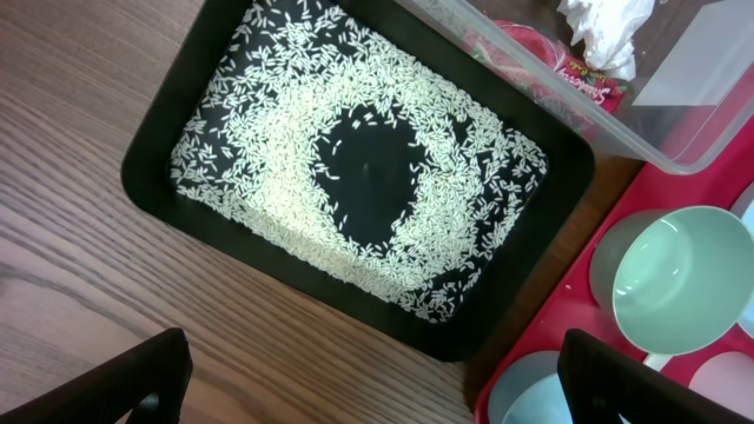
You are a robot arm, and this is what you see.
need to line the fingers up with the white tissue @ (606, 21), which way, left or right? right
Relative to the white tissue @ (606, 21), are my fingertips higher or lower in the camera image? lower
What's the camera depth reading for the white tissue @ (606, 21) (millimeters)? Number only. 249
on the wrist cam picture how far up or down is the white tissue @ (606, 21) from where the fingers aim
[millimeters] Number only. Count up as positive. +76
